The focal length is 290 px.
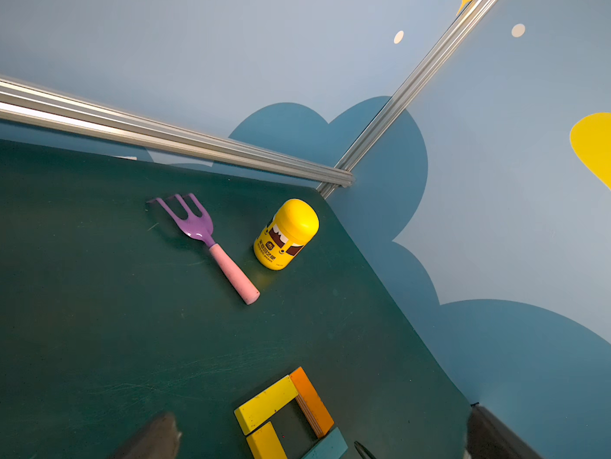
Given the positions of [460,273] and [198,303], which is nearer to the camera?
[198,303]

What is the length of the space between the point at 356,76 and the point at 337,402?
575mm

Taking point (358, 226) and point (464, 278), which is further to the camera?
point (358, 226)

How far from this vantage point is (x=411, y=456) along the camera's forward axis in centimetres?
45.3

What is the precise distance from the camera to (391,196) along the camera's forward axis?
775mm

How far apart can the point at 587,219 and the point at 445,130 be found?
33.4cm

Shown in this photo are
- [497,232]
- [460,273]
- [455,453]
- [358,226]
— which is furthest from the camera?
[358,226]

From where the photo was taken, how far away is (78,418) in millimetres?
254

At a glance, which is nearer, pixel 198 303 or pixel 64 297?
pixel 64 297

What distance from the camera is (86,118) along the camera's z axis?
1.185ft

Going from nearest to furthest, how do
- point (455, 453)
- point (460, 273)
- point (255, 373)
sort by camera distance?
1. point (255, 373)
2. point (455, 453)
3. point (460, 273)

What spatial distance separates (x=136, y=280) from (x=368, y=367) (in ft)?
1.303

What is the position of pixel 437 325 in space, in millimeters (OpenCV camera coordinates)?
(337, 231, 718)

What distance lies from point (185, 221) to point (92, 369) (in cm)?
20.5

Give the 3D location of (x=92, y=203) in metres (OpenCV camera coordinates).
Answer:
(-0.268, -0.030, 0.387)

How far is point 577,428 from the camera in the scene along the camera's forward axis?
0.563m

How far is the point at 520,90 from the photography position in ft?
1.999

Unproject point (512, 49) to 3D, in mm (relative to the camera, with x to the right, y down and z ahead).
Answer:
(444, -359, 615)

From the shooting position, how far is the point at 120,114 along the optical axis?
0.388 m

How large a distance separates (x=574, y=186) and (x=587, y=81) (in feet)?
0.616

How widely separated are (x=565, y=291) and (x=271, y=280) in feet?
1.980

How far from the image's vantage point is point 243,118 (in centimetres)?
54.8

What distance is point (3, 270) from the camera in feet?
0.949
